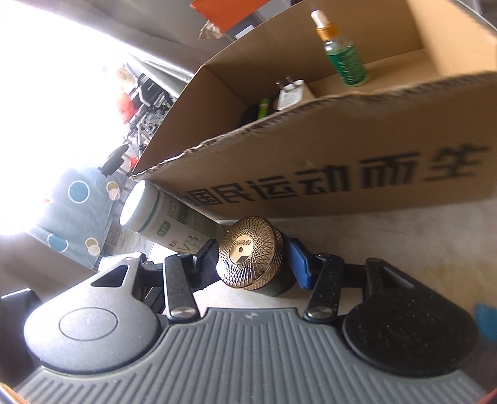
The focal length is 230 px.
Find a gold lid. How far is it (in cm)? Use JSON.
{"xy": [251, 249], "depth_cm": 14.0}
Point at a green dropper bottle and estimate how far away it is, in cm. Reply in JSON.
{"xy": [340, 51], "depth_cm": 20.4}
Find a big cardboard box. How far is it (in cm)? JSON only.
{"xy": [409, 138], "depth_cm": 8.1}
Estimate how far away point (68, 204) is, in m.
1.698
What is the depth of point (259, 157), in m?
0.129
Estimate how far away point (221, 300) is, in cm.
21.1
